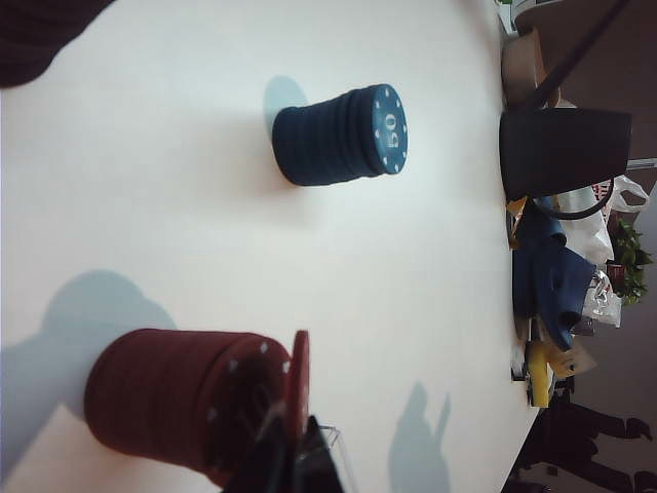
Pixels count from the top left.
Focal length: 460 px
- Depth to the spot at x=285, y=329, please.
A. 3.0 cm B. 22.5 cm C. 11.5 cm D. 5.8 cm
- B.
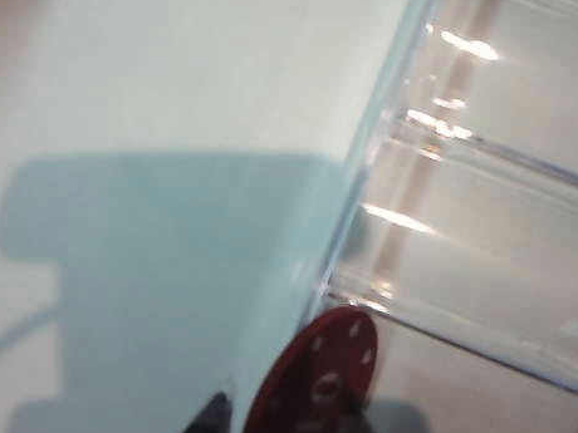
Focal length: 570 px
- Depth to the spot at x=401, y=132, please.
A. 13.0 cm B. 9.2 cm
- A.
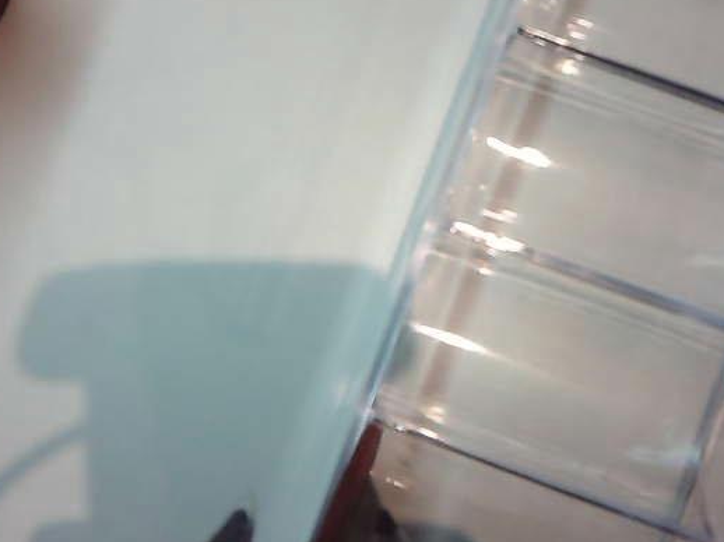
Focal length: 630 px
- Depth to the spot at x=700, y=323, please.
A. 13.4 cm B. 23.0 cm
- A.
